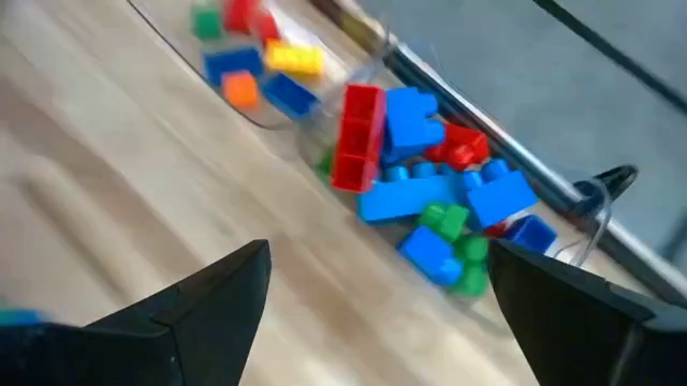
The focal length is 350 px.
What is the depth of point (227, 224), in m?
0.384
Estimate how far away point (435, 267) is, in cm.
31.9
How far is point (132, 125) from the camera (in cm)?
40.4
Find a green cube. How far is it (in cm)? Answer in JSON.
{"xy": [204, 27], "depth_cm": 42.6}
